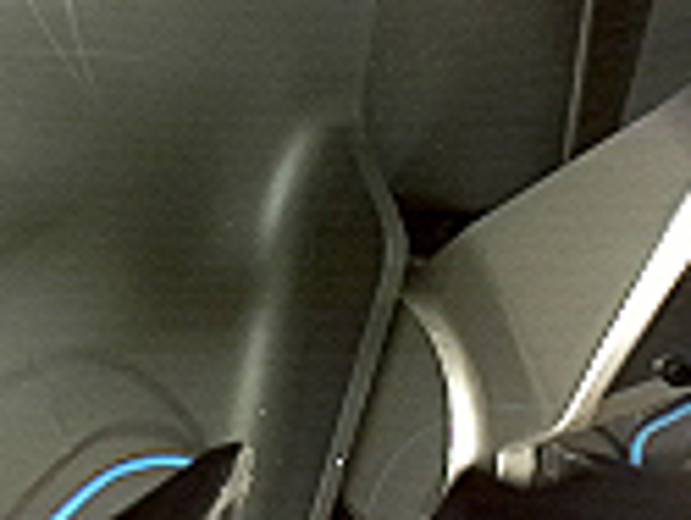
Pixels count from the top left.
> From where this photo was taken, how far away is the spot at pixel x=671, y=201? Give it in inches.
Around 5.8 inches.
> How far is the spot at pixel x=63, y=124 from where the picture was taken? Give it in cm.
Somewhere near 15.5 centimeters.
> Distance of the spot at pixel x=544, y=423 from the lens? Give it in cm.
Close to 16.1 centimeters.
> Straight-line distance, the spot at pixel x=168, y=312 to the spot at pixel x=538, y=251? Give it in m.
My estimate is 0.135 meters.
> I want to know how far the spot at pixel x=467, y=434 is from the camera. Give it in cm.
17.4 centimeters, roughly.
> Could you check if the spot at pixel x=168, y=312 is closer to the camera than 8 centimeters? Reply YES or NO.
NO
